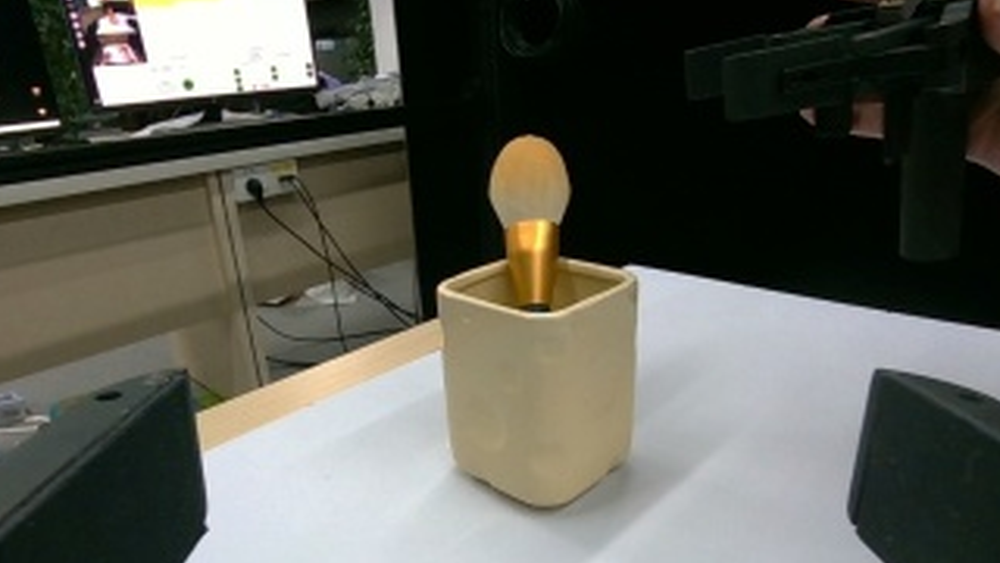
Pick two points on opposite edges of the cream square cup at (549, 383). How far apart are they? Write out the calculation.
Actual span ≈ 9.5 cm
Opposite edges: (445, 383), (632, 383)
Apparent span = 632 − 445 = 187 px
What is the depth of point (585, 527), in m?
0.33
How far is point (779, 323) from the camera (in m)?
0.56
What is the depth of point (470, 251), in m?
1.54
